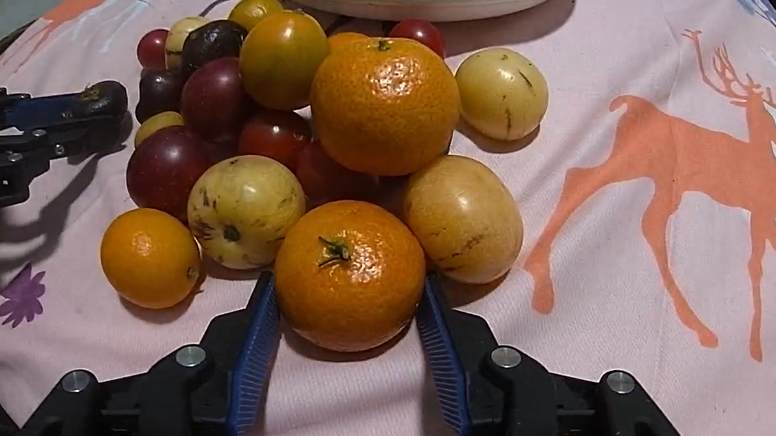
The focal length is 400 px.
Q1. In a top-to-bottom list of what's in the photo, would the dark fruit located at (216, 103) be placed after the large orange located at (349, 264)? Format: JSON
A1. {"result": "no"}

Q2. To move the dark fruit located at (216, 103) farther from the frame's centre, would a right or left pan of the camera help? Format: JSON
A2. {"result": "right"}

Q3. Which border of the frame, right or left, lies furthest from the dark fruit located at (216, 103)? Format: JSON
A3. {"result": "right"}

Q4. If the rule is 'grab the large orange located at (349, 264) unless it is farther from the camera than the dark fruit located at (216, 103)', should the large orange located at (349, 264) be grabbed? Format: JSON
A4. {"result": "yes"}

